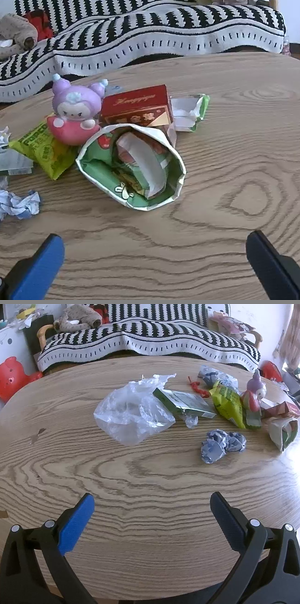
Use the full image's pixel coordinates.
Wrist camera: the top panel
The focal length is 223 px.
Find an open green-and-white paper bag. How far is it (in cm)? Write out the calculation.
Location: (133, 167)
Edge pixels: (110, 196), (161, 131)
Size in pixels = √((161 - 110)² + (196 - 131)²) = 83 px
True size ≈ 7.0 cm
Depth = focal length × true size / size in pixels = 223 × 7.0 / 83 = 18.8 cm
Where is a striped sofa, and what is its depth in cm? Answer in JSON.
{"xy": [155, 27], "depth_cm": 76.0}
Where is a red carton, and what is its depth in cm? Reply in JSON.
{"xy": [136, 106], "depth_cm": 17.1}
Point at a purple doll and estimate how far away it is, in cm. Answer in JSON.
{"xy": [76, 109], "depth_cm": 21.6}
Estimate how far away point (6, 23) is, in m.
0.889
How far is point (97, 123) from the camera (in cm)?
24.0
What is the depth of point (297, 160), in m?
0.212
